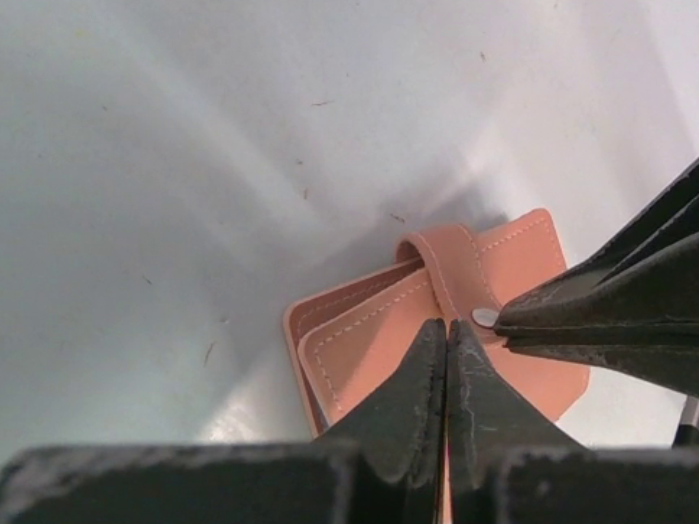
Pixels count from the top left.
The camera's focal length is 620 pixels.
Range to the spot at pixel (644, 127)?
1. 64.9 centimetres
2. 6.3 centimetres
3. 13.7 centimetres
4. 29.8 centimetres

4

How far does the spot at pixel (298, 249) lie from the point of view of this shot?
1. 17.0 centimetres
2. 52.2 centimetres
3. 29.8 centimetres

1

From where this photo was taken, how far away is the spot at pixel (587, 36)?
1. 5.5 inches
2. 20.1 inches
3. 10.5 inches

3

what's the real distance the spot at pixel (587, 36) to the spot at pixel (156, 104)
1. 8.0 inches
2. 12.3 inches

1

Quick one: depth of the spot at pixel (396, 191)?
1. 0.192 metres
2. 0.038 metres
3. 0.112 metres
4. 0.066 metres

1

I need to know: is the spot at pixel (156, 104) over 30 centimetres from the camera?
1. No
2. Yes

1

